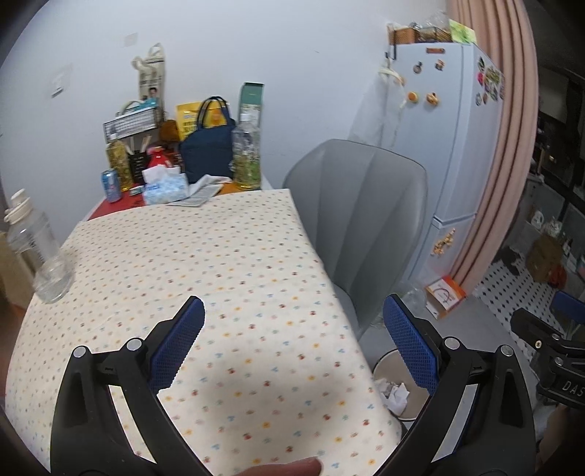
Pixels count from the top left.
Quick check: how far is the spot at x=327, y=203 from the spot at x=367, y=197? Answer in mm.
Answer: 138 millimeters
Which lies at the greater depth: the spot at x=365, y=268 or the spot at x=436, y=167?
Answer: The spot at x=436, y=167
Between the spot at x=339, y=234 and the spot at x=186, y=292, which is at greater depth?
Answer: The spot at x=339, y=234
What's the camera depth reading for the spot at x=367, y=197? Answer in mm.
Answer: 637 millimeters
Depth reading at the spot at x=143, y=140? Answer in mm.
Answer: 713 millimeters
